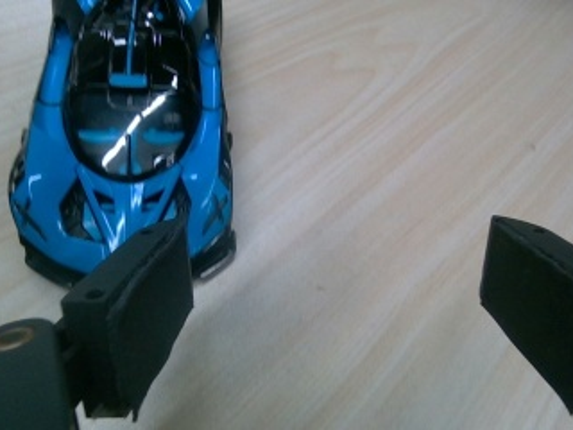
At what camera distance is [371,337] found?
142 millimetres

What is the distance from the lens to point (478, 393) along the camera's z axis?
140 mm

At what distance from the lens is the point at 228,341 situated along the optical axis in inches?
5.21

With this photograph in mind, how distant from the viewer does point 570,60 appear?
0.829 ft

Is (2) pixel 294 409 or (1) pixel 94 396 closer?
(1) pixel 94 396

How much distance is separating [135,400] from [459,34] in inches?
10.33

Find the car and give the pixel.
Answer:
(124,135)

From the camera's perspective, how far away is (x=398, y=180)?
6.98 inches

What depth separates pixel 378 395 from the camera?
0.13 meters

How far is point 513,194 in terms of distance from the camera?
0.19 m

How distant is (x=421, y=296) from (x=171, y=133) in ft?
0.37

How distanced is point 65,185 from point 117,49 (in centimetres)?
5.4

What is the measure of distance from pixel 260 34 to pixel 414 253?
13.7 cm

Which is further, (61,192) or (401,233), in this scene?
(401,233)

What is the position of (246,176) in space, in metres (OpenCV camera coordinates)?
(-0.017, -0.016, 0.163)

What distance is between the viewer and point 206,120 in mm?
142

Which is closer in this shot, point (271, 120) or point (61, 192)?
point (61, 192)

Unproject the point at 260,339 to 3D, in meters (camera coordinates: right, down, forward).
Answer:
(-0.009, 0.043, 0.135)
